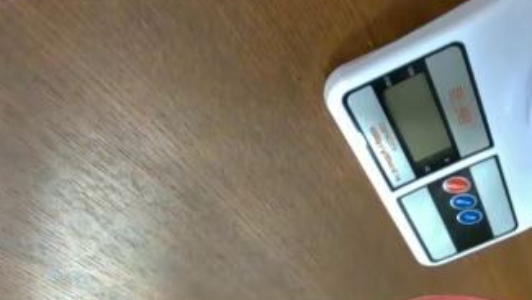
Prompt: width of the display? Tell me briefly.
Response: Roughly 1.9 centimetres.

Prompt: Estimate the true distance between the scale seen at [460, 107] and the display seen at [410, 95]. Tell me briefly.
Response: About 2.7 centimetres apart.

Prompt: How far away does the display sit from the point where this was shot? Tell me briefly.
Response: 23.5 centimetres or so.

